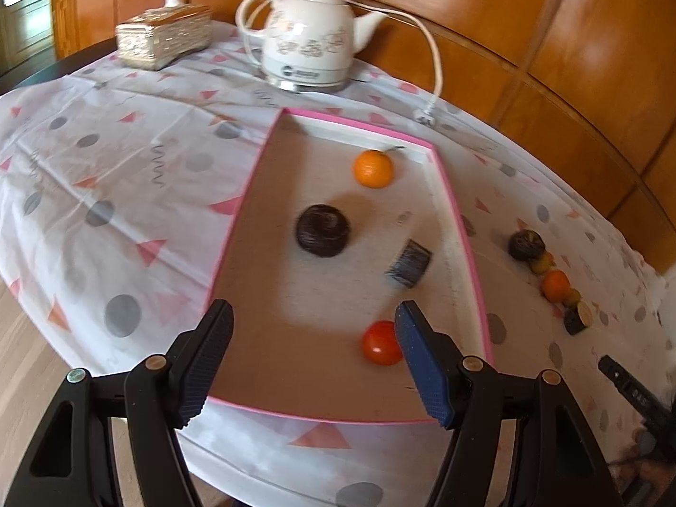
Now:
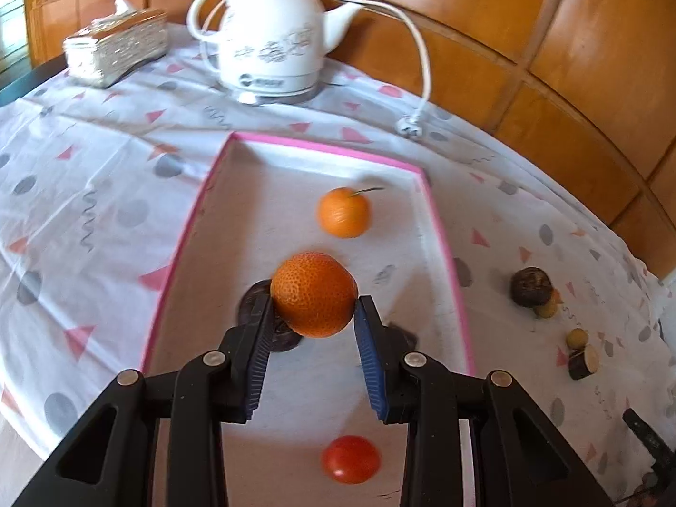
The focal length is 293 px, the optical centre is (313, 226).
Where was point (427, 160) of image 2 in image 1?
[439, 141]
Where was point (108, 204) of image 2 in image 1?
[176, 155]
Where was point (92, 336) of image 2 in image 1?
[164, 246]
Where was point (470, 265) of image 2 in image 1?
[473, 222]
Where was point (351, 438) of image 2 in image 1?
[382, 324]
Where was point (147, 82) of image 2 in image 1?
[196, 67]
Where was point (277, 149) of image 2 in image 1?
[319, 123]
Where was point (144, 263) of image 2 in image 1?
[213, 196]
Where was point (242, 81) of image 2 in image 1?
[284, 71]
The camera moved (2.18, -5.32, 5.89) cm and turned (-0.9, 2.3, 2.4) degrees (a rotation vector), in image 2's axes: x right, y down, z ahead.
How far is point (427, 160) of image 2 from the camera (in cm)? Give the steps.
Match in image 1: (439, 141)
Lens distortion: too large to triangulate
Depth by eye: about 31.1 cm
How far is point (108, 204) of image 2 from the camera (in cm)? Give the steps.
Match in image 1: (176, 155)
Lens distortion: too large to triangulate
Depth by eye: about 20.8 cm
